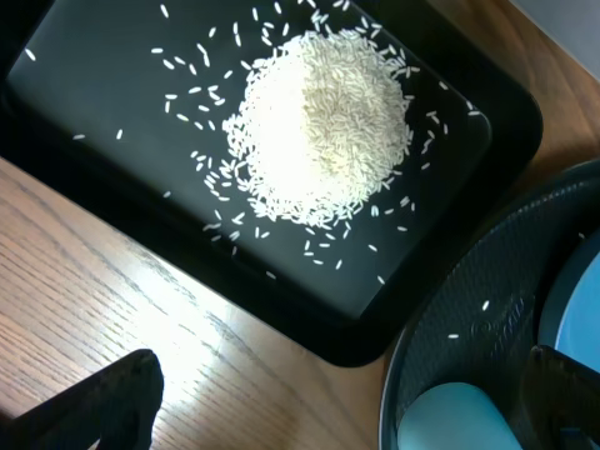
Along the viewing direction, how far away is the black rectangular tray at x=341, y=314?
Around 266 millimeters.
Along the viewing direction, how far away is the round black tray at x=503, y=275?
Around 275 millimeters.
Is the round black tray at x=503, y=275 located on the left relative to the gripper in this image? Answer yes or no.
No.
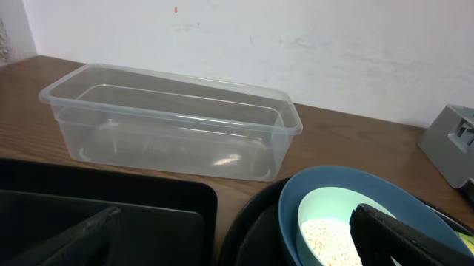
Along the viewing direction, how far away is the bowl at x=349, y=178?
Around 322 millimeters.
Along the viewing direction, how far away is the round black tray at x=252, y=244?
Around 263 millimeters.
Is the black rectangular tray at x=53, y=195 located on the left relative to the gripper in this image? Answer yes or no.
Yes.
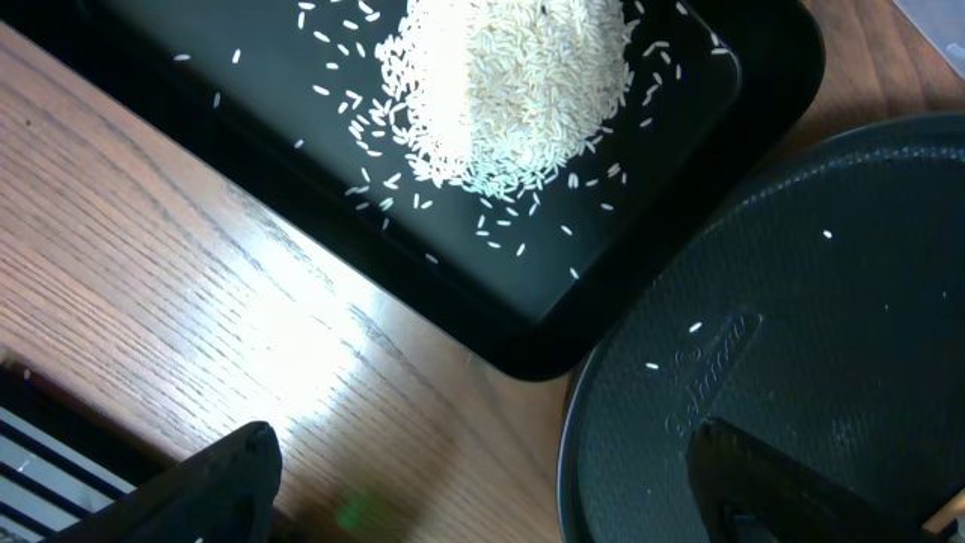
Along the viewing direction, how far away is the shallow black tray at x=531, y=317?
Around 250 millimeters.
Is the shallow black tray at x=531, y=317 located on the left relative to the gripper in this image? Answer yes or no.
No.
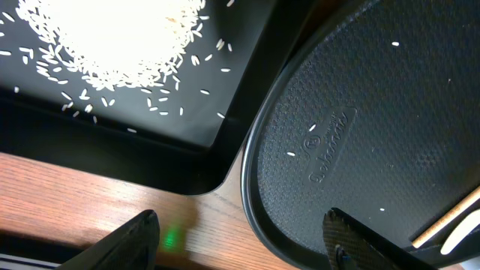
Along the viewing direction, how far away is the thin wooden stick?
Around 302 millimeters.
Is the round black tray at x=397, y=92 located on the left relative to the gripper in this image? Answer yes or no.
No.
